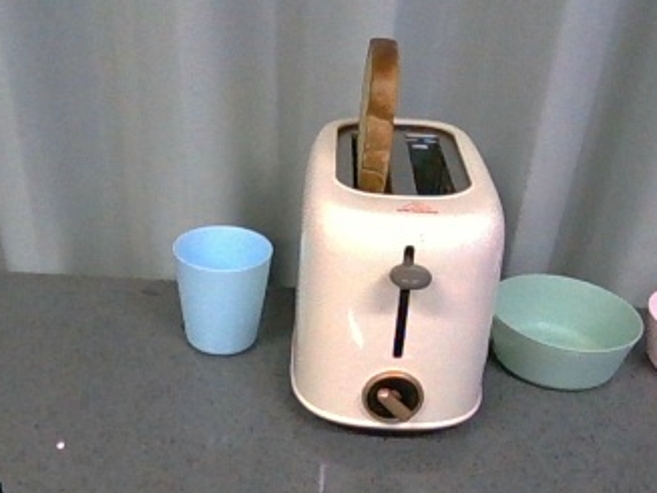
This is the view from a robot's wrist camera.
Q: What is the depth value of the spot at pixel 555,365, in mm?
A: 617
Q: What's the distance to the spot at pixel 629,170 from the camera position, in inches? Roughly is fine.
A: 28
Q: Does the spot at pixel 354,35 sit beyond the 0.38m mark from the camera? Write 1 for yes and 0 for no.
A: 1
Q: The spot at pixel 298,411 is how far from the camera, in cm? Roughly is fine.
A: 58
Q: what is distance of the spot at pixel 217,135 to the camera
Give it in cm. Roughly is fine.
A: 70
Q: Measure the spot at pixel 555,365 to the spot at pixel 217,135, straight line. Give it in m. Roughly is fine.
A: 0.33
